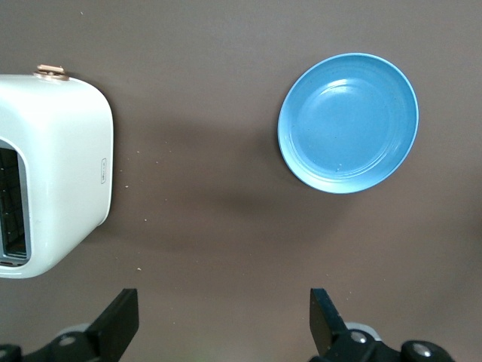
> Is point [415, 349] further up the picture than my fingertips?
no
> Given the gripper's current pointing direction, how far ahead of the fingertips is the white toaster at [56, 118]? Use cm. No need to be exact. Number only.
15
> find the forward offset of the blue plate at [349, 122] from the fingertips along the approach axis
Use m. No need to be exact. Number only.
0.28
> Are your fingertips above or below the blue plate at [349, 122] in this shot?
below
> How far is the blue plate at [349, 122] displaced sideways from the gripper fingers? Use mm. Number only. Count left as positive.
-165
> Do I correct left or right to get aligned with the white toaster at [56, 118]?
left
